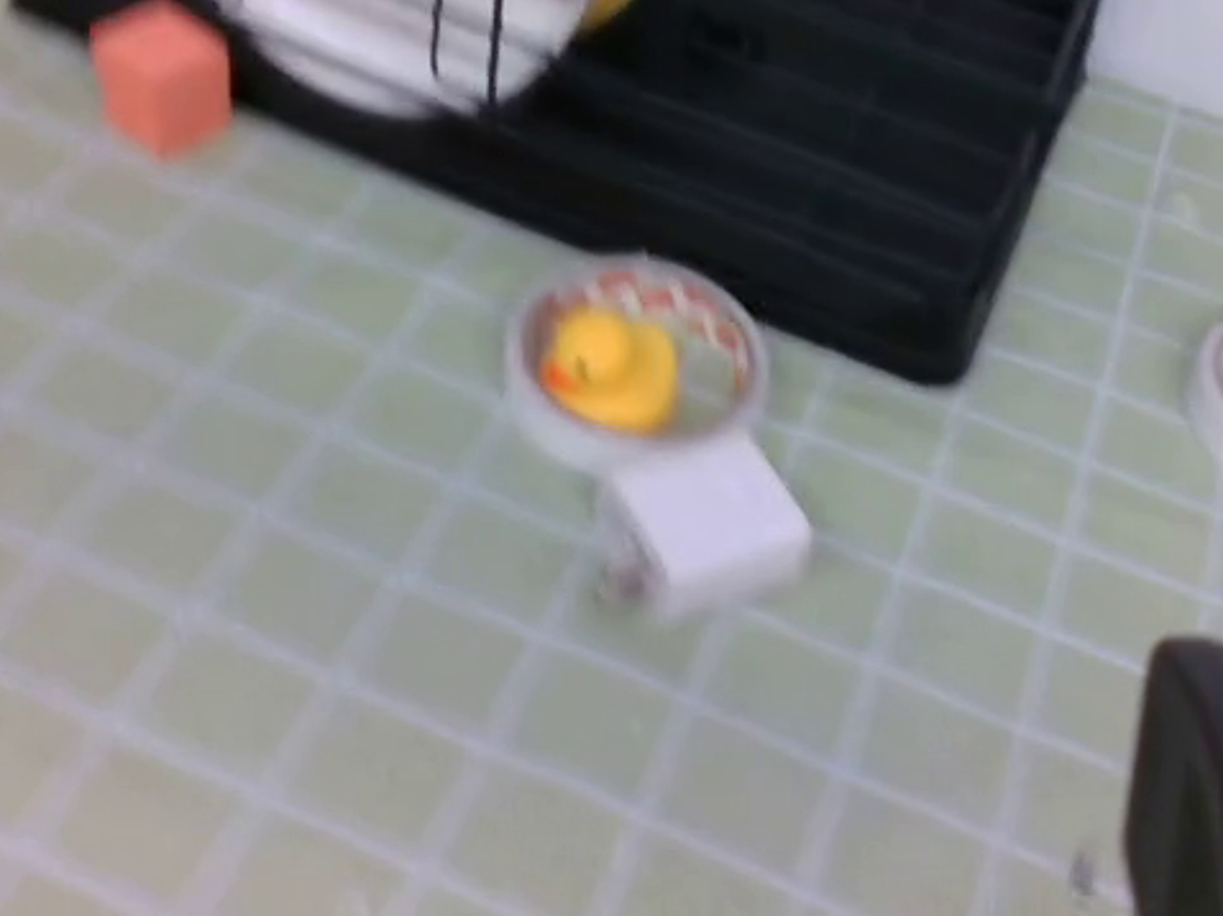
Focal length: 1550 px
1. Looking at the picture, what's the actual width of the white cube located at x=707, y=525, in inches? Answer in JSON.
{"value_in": 2.2}
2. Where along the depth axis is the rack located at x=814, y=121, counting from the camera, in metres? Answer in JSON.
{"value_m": 0.642}
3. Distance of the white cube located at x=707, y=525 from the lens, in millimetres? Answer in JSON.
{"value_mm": 476}
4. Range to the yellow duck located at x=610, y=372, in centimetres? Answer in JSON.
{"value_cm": 50.9}
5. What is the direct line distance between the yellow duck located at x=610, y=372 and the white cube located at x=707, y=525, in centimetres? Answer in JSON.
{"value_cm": 6.4}
